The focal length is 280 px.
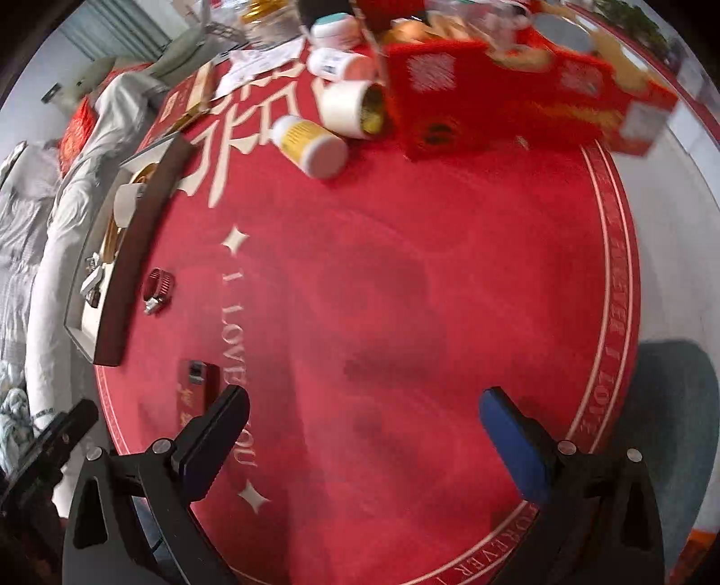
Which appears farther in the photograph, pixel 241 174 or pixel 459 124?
pixel 241 174

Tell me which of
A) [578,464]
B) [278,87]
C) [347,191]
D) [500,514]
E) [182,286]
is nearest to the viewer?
[578,464]

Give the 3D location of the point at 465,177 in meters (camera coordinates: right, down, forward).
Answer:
(0.068, -0.087, 0.162)

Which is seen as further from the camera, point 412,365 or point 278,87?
point 278,87

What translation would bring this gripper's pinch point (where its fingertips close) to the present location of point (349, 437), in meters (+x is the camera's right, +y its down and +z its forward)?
(-0.009, 0.037, 0.015)

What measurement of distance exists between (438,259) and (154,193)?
30.7cm

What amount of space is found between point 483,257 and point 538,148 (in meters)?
0.108

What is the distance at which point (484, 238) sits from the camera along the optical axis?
0.151 m

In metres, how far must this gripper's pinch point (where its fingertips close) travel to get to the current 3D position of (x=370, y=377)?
0.021

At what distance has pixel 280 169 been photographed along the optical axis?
20.4cm

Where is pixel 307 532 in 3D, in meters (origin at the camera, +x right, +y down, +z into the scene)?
(-0.037, 0.146, 0.135)

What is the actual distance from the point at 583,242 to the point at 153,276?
1.146ft

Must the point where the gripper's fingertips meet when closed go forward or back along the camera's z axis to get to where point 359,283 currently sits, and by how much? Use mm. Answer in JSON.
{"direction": "forward", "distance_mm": 34}

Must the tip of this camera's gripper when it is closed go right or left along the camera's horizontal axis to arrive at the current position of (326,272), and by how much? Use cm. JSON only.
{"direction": "left", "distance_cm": 2.4}

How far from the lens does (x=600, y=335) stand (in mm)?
120

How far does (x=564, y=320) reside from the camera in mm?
129

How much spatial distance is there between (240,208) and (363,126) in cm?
11.9

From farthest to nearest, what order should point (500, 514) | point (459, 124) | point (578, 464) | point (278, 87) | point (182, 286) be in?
point (278, 87) > point (182, 286) > point (459, 124) > point (500, 514) > point (578, 464)

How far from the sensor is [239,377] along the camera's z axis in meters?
0.170

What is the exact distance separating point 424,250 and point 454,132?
8.3cm

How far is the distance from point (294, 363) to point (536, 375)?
14.1 cm

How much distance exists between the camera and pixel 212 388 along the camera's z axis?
17.1 centimetres

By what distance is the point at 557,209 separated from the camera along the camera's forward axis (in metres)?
0.142

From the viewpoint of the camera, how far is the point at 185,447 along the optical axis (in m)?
0.064

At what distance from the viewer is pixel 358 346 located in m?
0.155

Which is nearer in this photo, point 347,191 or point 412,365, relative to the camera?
point 412,365

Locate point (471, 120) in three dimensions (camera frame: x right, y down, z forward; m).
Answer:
(0.067, -0.116, 0.134)
